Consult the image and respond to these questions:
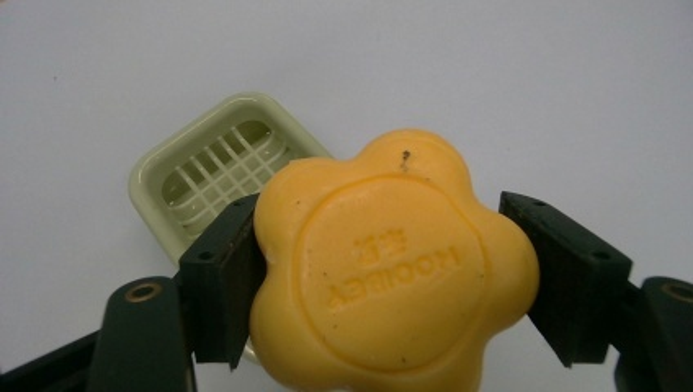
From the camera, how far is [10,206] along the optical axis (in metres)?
0.198

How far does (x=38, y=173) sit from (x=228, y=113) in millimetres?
123

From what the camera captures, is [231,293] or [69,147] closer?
[231,293]

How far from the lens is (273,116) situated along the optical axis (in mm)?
182

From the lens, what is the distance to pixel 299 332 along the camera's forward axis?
2.51 inches

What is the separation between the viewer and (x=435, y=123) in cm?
21.5

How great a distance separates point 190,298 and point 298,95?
6.98 inches

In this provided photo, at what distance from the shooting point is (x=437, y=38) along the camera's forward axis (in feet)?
0.784

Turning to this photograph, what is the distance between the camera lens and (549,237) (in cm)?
7.6

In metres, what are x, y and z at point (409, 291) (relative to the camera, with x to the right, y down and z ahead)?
(0.012, 0.018, 0.066)

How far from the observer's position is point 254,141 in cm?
19.4

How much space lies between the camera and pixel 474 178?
0.661 ft

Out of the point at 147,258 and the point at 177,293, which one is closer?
the point at 177,293

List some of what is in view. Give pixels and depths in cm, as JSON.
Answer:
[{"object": "green soap dish", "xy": [175, 175], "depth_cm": 18.2}, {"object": "yellow soap", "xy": [393, 270], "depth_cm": 6.7}]

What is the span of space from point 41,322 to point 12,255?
1.68 inches

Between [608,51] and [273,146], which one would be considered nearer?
[273,146]

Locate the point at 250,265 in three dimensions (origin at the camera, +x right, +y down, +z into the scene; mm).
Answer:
(-21, 15, 79)

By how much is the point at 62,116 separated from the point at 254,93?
0.434ft
